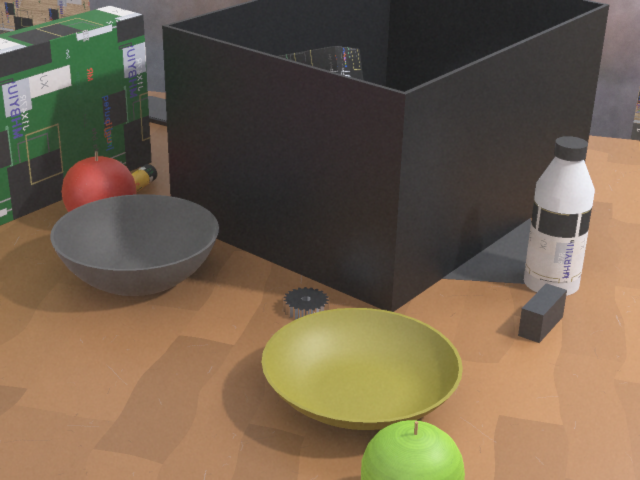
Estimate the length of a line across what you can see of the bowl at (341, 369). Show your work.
Physical size ≈ 16.3 cm
Opposite edges: (263, 369), (462, 369)
Size in the image = 462 − 263 = 199 px
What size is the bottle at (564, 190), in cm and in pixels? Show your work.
Physical size ≈ 14.6 cm
Opposite edges: (551, 284), (572, 137)
Size in the image = √((572 − 551)² + (284 − 137)²) = 148 px
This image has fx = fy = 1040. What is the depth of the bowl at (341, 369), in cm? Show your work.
Depth = focal length × physical size ÷ size in the image = 1040 × 16.3 ÷ 199 = 85.2 cm
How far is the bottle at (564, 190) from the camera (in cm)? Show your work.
Depth = focal length × physical size ÷ size in the image = 1040 × 14.6 ÷ 148 = 102.6 cm
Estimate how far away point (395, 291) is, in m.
0.98
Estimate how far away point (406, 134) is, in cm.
91.1
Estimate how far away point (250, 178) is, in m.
1.05
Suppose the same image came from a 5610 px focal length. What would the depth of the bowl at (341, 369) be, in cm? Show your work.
Depth = focal length × physical size ÷ size in the image = 5610 × 16.3 ÷ 199 = 459.5 cm
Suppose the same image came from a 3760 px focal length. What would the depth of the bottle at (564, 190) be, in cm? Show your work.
Depth = focal length × physical size ÷ size in the image = 3760 × 14.6 ÷ 148 = 370.9 cm
